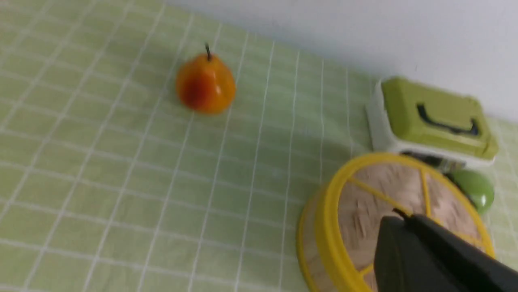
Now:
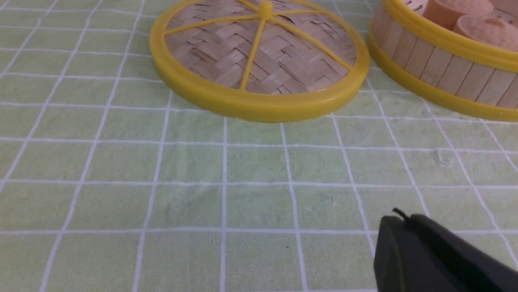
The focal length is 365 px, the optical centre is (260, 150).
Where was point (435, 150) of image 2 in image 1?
out of view
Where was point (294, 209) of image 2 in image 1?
out of view
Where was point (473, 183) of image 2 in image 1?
out of view
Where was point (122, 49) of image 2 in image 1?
[54, 204]
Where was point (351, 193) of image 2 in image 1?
out of view
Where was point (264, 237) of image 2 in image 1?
out of view
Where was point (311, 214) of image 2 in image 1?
out of view
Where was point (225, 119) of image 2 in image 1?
out of view
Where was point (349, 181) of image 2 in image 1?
out of view
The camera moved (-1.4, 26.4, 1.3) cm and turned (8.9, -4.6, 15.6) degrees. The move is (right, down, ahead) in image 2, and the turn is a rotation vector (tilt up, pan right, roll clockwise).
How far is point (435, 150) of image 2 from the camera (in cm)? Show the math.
In image 1: out of view, so can't triangulate
Estimated depth: about 31.5 cm
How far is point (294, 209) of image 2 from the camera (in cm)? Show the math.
In image 1: out of view, so can't triangulate
Estimated depth: about 25.5 cm
